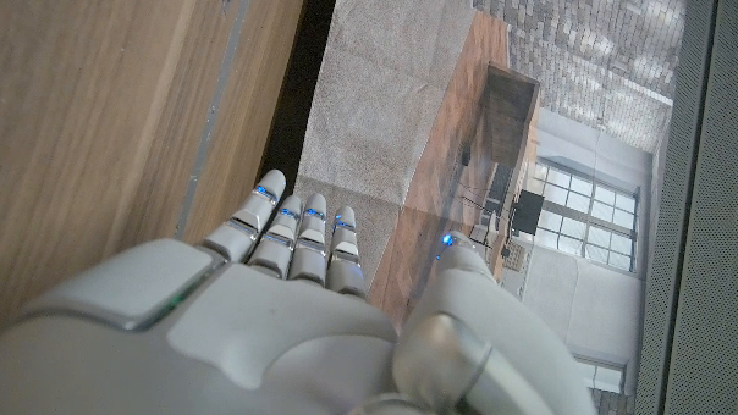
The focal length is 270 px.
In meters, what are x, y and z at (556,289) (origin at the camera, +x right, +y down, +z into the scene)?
(0.382, 0.156, 0.564)

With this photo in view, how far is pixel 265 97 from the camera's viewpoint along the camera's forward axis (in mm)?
412

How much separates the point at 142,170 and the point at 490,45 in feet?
1.998

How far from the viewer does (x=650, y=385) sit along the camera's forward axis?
0.602m

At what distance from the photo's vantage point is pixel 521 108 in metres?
0.563

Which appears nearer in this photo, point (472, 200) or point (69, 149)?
point (69, 149)

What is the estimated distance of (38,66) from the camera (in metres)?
0.100

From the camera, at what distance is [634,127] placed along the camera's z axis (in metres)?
0.626

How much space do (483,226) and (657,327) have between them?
0.470 metres

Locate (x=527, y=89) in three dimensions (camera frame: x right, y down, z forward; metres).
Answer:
(0.320, -0.220, 0.568)

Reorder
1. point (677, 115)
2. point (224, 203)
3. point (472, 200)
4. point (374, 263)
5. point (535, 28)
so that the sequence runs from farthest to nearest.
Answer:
point (677, 115) > point (535, 28) > point (472, 200) > point (374, 263) > point (224, 203)

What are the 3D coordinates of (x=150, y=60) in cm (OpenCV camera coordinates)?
(-12.9, -8.0, 15.7)

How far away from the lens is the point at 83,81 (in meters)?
0.119

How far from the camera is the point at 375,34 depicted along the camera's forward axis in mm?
503

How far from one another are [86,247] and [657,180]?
942 mm

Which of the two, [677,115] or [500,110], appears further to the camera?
[677,115]

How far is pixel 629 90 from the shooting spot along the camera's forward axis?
0.627 metres

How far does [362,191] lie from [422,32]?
0.991 ft

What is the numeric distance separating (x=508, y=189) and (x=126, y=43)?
57.7cm

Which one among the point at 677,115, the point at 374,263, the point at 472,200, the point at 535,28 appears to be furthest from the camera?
the point at 677,115

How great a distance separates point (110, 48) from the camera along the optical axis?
12.9cm

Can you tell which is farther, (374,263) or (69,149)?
(374,263)

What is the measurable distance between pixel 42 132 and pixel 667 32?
1043 millimetres
